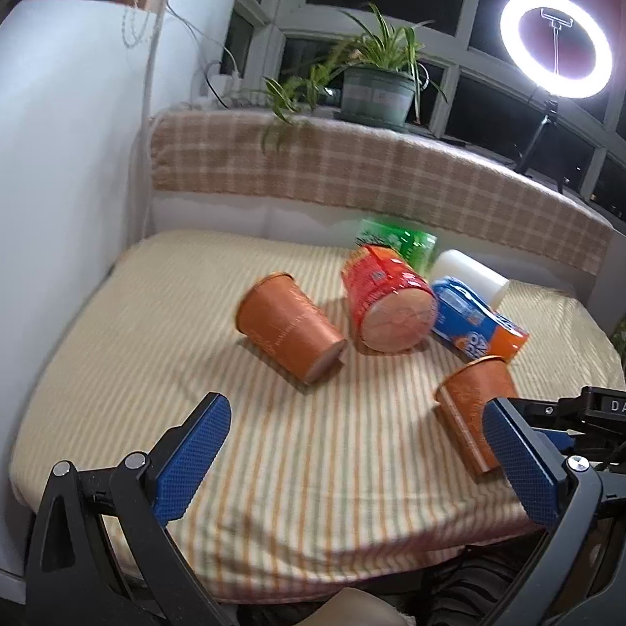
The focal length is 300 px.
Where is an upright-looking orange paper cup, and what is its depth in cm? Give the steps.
Location: (274, 314)
Endpoints: (265, 352), (313, 304)
Apparent span = √((313 − 265)² + (352 − 304)²) = 68 px
Actual span ≈ 5.9 cm
Depth = focal length × actual span ÷ apparent span = 300 × 5.9 ÷ 68 = 26.0 cm
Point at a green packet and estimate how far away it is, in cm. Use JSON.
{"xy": [414, 245], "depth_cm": 42.0}
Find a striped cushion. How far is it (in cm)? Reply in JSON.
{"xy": [340, 481], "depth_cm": 19.5}
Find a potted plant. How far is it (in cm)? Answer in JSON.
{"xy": [381, 70], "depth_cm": 39.2}
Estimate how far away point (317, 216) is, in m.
0.47
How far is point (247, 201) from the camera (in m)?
0.45
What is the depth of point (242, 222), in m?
0.47
